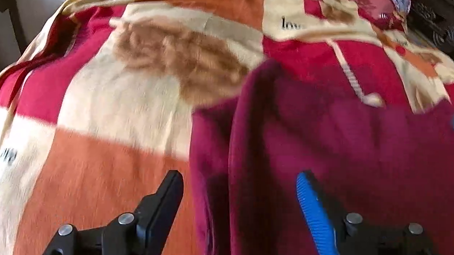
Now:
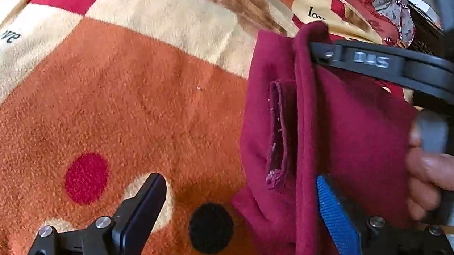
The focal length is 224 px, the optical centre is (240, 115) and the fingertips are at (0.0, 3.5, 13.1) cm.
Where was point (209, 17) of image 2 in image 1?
[152, 101]
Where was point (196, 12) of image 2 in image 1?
[140, 99]
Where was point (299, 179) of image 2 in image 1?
out of view
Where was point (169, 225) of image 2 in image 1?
out of view
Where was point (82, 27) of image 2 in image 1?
[58, 138]
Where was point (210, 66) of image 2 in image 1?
[160, 156]
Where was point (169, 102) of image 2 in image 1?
[135, 194]
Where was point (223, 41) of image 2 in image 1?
[167, 126]
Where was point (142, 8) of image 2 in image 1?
[95, 111]
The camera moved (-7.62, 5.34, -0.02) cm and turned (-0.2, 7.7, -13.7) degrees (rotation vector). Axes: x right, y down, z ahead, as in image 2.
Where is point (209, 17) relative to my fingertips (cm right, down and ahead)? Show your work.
Match in image 1: (152, 101)
Lens distortion: small
With the camera's turn undone = (152, 101) rotated by (0.2, -7.7, 13.7) degrees = (122, 74)
Shift in x = 122 - 209 = -87 px
Pixels from centre = 122 - 240 = -118 px
Depth = (focal length × move right - pixels from centre × move ahead) / shift = (224 × (-7.62) - (-118) × (-0.02)) / (-87) = (-1706.88 - 2.36) / (-87) = -1709.24 / (-87) = 19.6 cm
Right of the camera ≈ -2.9 cm
Down from the camera ≈ -9.4 cm
Offset = (right, down, depth) - fingertips = (-2.9, -9.4, 19.6) - (0.0, 3.5, 13.1) = (-2.9, -12.9, 6.5) cm
Between the fingers? no
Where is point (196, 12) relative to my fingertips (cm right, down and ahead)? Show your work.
Match in image 1: (140, 99)
Lens distortion: large, but it mostly cancels out here
With the camera's turn undone = (140, 99) rotated by (0.2, -7.7, 13.7) degrees = (109, 68)
Shift in x = 109 - 196 = -87 px
Pixels from centre = 109 - 240 = -131 px
Depth = (focal length × move right - pixels from centre × move ahead) / shift = (224 × (-7.62) - (-131) × (-0.02)) / (-87) = (-1706.88 - 2.62) / (-87) = -1709.5 / (-87) = 19.6 cm
Right of the camera ≈ -4.2 cm
Down from the camera ≈ -10.0 cm
Offset = (right, down, depth) - fingertips = (-4.2, -10.0, 19.6) - (0.0, 3.5, 13.1) = (-4.2, -13.5, 6.5) cm
Between the fingers? no
